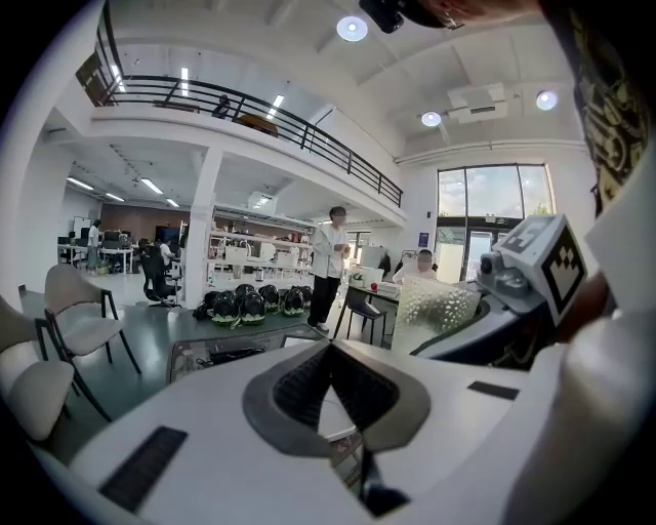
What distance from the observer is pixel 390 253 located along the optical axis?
512.4 cm

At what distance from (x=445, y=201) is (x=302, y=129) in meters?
4.505

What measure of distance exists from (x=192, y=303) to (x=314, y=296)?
1.774 m

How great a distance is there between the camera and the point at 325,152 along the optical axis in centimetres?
301.9

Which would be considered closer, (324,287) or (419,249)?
(324,287)

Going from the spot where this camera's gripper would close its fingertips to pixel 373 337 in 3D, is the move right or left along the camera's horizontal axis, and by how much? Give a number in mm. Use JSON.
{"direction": "right", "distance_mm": 578}

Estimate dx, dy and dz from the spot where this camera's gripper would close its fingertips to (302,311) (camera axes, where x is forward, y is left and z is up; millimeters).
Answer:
(2280, 413, -704)

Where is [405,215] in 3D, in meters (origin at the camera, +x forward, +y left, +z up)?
(4.660, -2.520, 1.570)

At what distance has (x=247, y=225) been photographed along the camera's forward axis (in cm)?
594.7

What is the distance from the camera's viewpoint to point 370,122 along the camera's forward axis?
142.90 inches

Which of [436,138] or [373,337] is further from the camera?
[436,138]

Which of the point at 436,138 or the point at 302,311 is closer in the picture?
the point at 302,311

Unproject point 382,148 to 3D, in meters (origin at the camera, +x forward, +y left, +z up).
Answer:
(4.246, -1.784, 3.795)

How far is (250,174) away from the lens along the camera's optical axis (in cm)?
289.2

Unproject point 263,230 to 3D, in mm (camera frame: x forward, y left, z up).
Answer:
(6339, 2782, 1449)

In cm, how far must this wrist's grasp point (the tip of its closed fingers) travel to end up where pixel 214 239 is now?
270.1

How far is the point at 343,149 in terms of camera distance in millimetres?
3176

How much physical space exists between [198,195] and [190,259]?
0.885 meters

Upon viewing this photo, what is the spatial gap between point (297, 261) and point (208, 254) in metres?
1.550

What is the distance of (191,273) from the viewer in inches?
67.69

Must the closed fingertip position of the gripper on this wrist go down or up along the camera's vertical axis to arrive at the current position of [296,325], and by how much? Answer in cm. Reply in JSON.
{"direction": "down", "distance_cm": 27.2}

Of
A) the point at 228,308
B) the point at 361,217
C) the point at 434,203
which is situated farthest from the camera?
the point at 361,217

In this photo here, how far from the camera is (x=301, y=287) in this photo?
8.538 feet

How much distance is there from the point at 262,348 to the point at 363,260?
17.447 feet

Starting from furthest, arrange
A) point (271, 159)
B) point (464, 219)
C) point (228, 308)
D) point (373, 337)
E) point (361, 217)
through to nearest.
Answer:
point (361, 217) > point (464, 219) > point (271, 159) > point (373, 337) > point (228, 308)

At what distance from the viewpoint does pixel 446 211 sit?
13.147ft

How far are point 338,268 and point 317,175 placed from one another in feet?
6.037
